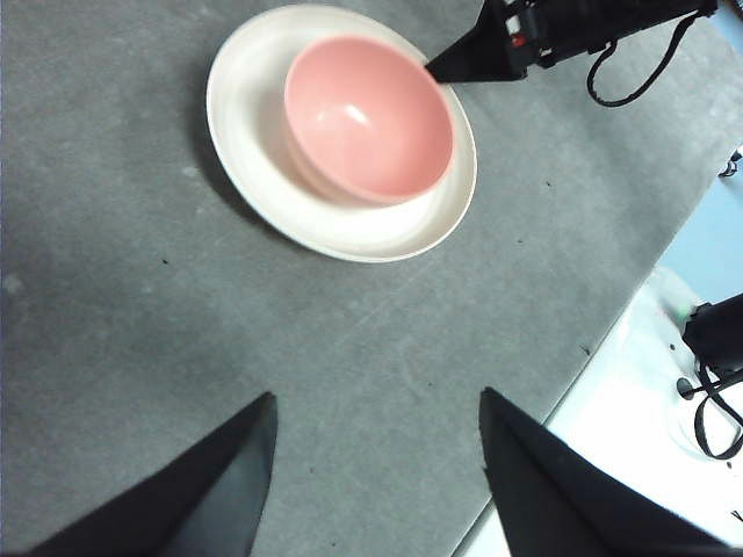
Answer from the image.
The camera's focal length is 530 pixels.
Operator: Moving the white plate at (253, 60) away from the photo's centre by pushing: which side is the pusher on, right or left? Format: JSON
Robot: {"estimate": "right"}
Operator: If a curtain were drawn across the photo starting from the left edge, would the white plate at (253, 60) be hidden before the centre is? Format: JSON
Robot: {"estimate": "yes"}
